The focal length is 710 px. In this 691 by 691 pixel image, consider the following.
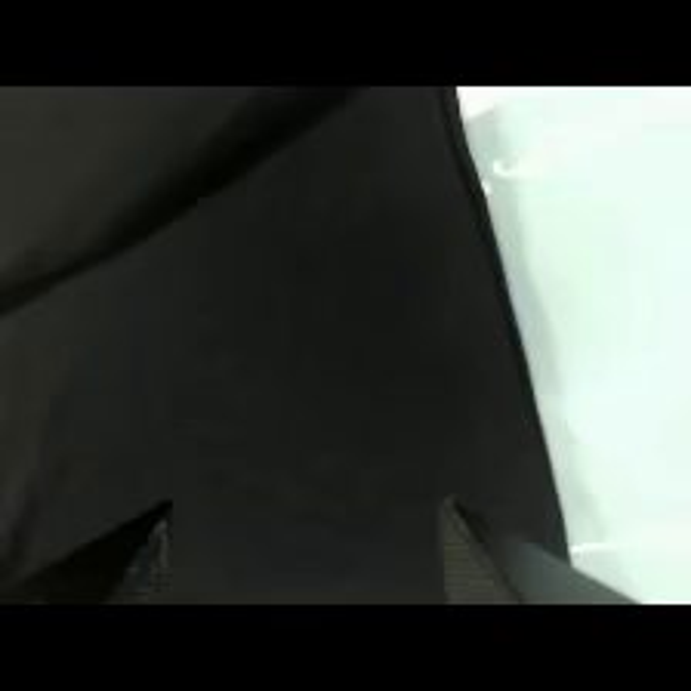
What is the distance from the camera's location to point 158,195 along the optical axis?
0.260 meters

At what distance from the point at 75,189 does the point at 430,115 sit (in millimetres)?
139

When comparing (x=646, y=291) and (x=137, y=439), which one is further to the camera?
(x=137, y=439)

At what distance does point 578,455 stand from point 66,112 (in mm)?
220

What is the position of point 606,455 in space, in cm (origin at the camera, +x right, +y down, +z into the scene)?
(9.3, 2.2, 21.6)

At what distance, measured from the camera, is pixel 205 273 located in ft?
0.835

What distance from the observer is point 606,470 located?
0.217 metres

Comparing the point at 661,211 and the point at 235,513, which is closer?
the point at 661,211

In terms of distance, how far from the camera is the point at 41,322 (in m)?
0.292

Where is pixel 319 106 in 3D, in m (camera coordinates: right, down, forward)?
(0.006, -0.091, 0.231)

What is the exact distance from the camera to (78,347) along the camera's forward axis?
28.3cm

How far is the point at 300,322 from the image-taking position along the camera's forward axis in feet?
0.798

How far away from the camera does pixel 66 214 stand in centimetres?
27.9

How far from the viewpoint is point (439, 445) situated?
233mm

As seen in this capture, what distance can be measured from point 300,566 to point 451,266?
0.119m

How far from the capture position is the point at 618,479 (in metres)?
0.215

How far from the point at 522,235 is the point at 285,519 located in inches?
5.01

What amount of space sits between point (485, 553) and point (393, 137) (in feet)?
0.438

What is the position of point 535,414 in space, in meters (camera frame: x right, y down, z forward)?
(0.074, 0.010, 0.223)

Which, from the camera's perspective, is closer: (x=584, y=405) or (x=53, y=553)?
(x=584, y=405)

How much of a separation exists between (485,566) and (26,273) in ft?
0.729
